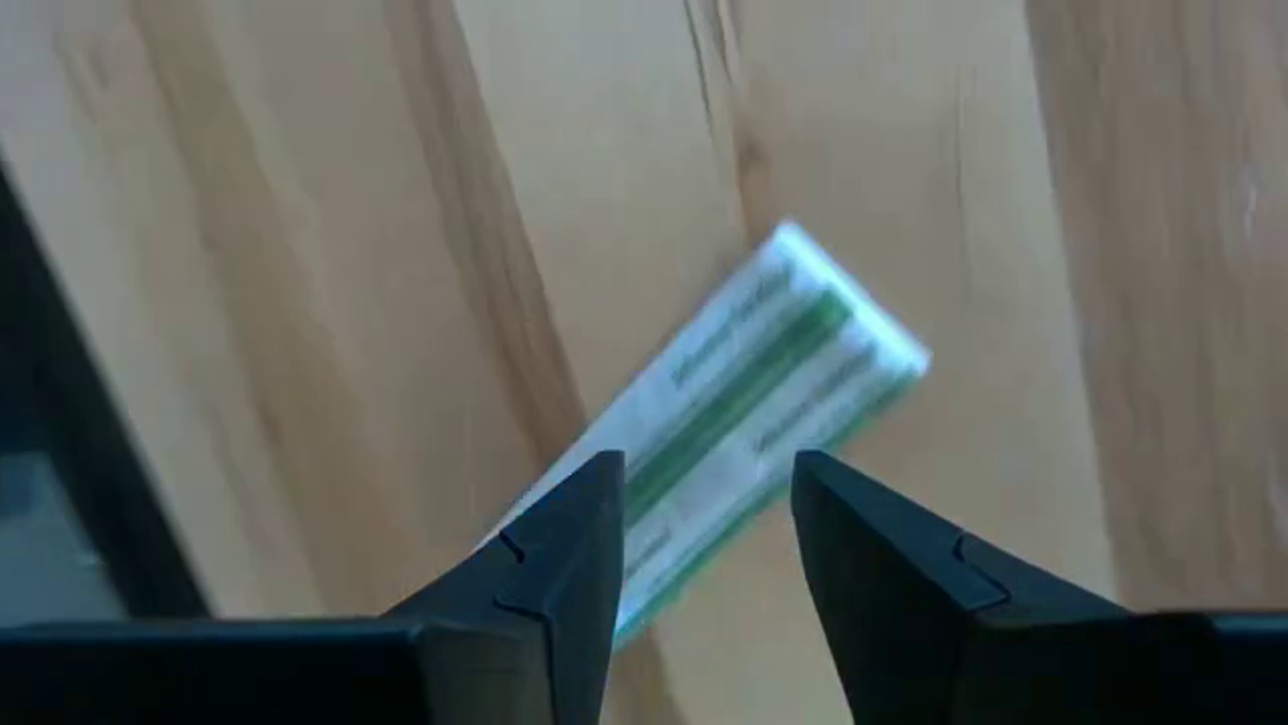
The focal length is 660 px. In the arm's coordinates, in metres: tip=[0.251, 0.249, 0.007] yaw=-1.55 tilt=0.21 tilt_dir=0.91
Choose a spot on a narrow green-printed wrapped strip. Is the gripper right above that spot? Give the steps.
Narrow green-printed wrapped strip: at (755, 403)
Where the gripper would land: (726, 447)
Error right in the image: about 0.005 m
Error up in the image: about 0.009 m
Image right, in the arm's axes = (cos(yaw), sin(yaw)) = (cos(-1.55), sin(-1.55)) = (0.021, -1.000)
Image up, in the arm's axes = (-sin(yaw), cos(yaw)) = (1.000, 0.021)
Move = error right * image right + error up * image up = 0.005 * (0.021, -1.000) + 0.009 * (1.000, 0.021) = (0.009, -0.005) m
Target = tip + move = (0.251, 0.249) + (0.009, -0.005) = (0.260, 0.244) m
Length of the move = sqrt(0.009^2 + (-0.005)^2) = 0.010 m
Lined up (within 0.02 m)? 0.010 < 0.02, so yes
